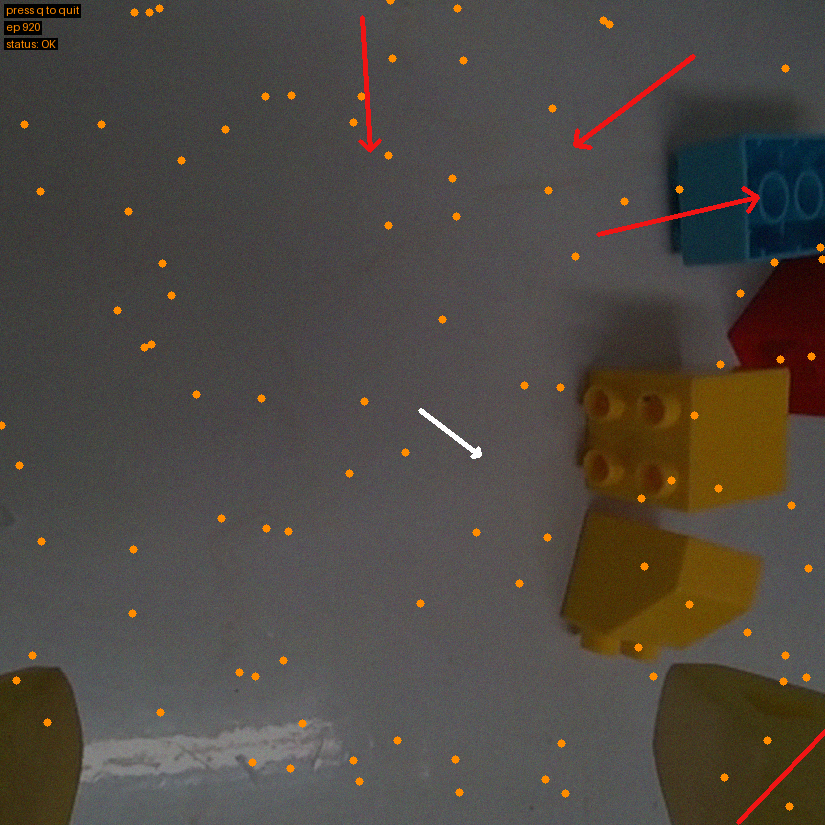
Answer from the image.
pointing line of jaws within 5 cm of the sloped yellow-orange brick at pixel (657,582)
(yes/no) No.
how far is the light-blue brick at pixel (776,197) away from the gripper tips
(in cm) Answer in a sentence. The light-blue brick at pixel (776,197) lies roughly 18.9 cm from the fingertips.
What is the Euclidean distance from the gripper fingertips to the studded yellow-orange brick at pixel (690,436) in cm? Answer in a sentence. The Euclidean distance from the gripper fingertips to the studded yellow-orange brick at pixel (690,436) is 12.5 cm.
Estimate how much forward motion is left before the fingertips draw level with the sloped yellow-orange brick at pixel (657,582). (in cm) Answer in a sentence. Measured along the approach axis, the fingertips are short of the sloped yellow-orange brick at pixel (657,582) by 9.0 cm.
